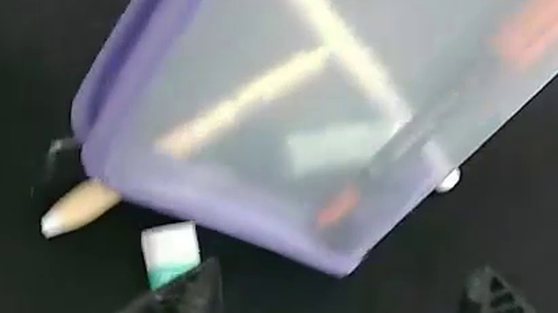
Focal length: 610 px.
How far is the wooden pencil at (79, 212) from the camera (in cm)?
22.0
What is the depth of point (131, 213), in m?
0.236
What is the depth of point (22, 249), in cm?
21.8
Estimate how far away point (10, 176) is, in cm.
21.9
